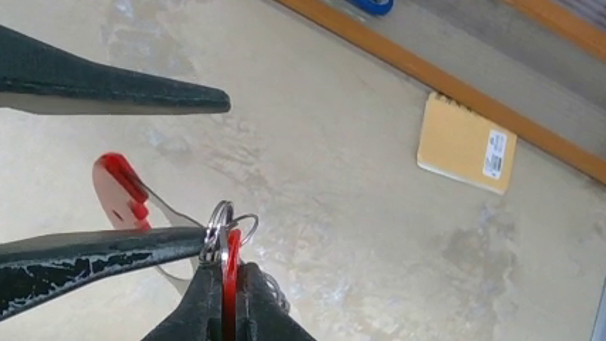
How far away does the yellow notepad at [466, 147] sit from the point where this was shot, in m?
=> 0.574 metres.
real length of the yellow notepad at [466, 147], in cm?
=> Estimated 10.5 centimetres.
